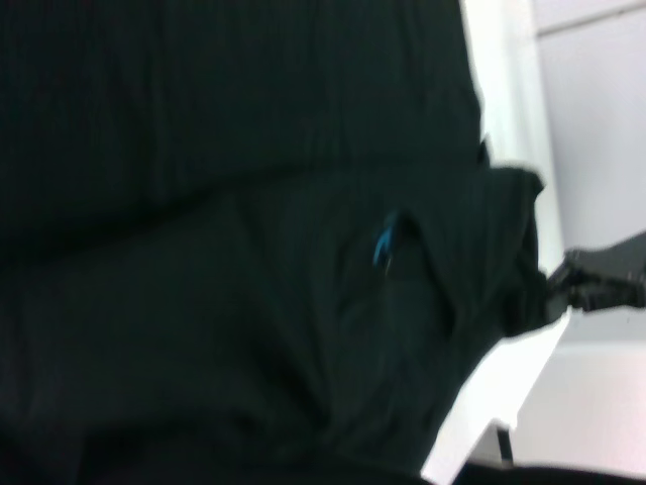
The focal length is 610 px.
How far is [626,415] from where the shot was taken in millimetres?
857

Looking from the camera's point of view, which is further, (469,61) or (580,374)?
(580,374)

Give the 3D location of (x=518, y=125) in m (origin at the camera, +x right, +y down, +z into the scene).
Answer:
(0.231, -0.138, 0.707)

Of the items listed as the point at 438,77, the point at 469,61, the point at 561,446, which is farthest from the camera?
the point at 561,446

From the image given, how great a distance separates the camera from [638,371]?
832mm

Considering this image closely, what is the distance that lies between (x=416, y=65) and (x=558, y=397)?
63.8 centimetres

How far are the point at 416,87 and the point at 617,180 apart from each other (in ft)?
1.580

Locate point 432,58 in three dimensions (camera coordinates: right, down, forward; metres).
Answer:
(0.088, -0.141, 0.464)

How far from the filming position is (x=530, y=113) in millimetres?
779

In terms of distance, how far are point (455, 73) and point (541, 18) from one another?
15.15 inches

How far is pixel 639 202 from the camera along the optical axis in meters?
0.790

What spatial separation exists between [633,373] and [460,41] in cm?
55.7

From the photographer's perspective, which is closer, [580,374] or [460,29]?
[460,29]

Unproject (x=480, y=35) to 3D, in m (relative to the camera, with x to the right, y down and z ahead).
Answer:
(0.162, -0.206, 0.607)

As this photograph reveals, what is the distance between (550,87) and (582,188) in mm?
139

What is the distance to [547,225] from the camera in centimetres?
78.6

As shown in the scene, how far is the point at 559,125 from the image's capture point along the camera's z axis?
81.7 centimetres

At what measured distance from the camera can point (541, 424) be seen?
0.918 meters

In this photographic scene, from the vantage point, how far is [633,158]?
2.567ft

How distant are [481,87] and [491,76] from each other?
48mm

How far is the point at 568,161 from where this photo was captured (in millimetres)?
820

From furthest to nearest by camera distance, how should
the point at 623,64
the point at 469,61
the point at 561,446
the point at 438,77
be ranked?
the point at 561,446
the point at 623,64
the point at 469,61
the point at 438,77
